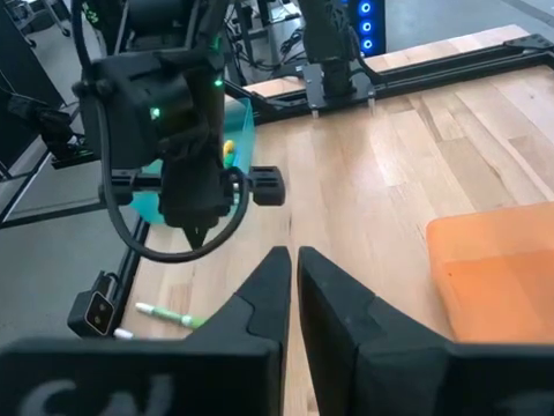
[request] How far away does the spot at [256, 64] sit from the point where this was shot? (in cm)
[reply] In this image, the depth of the spot at [256, 64] is roughly 276.4 cm.
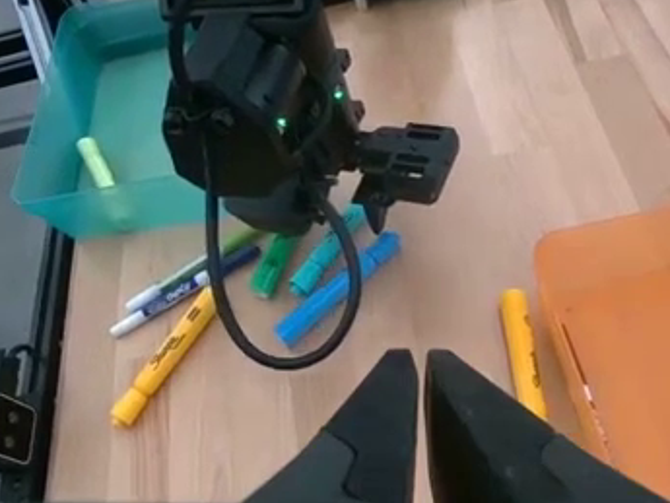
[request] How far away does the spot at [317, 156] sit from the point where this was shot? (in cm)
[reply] In this image, the depth of the spot at [317, 156] is roughly 38.0 cm.
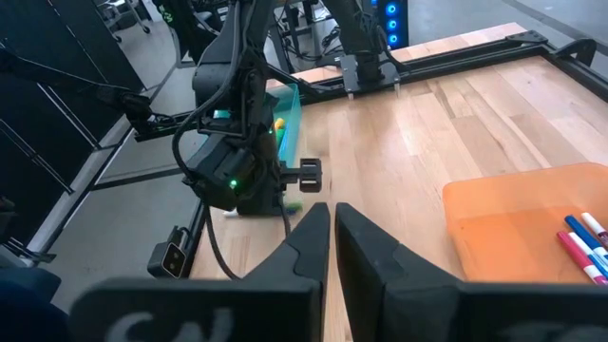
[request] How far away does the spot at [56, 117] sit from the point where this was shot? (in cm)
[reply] In this image, the depth of the spot at [56, 117] is roughly 246.5 cm.
